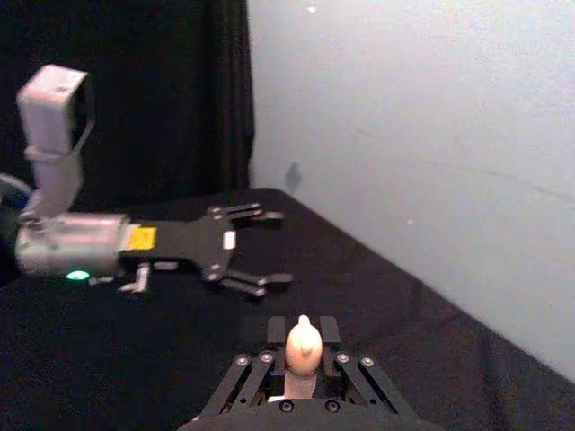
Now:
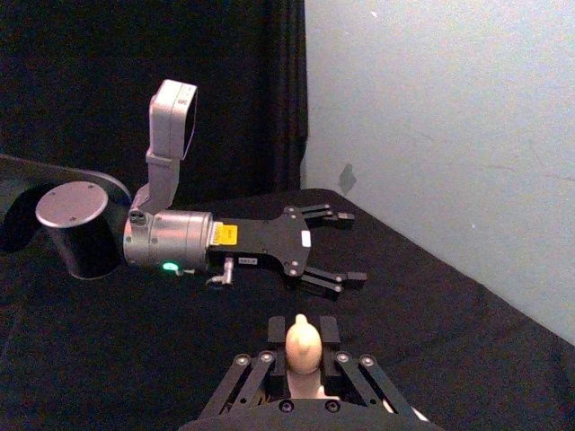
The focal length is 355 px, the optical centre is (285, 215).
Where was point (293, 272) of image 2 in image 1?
[212, 277]
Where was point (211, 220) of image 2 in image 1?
[126, 223]
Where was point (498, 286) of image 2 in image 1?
[436, 281]
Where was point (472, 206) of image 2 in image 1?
[409, 201]
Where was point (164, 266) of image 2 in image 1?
[70, 275]
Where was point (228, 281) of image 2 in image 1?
[142, 289]
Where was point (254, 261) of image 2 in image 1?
[172, 266]
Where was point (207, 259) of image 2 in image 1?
[118, 266]
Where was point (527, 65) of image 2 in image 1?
[453, 62]
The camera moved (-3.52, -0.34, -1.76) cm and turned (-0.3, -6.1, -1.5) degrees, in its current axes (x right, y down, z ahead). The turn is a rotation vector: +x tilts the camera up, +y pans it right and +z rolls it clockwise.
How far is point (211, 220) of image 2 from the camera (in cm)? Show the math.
Match in image 1: (126, 223)
Lens distortion: small
Without the rotation = (126, 223) rotated by (0.3, 6.1, 1.5) degrees = (169, 217)
Shift in x = 169 - 211 = -42 px
Pixels from centre = 169 - 285 = -116 px
Depth = (focal length * move right - pixels from centre * move ahead) / shift = (355 * (-3.52) - (-116) * (-1.76)) / (-42) = (-1249.6 - 204.16) / (-42) = -1453.76 / (-42) = 34.6 cm
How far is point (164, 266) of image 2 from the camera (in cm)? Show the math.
Match in image 1: (70, 275)
Lens distortion: small
Without the rotation = (70, 275) rotated by (0.3, 6.1, 1.5) degrees = (117, 265)
Shift in x = 117 - 164 = -47 px
Pixels from centre = 117 - 285 = -168 px
Depth = (focal length * move right - pixels from centre * move ahead) / shift = (355 * (-3.52) - (-168) * (-1.76)) / (-47) = (-1249.6 - 295.68) / (-47) = -1545.28 / (-47) = 32.9 cm
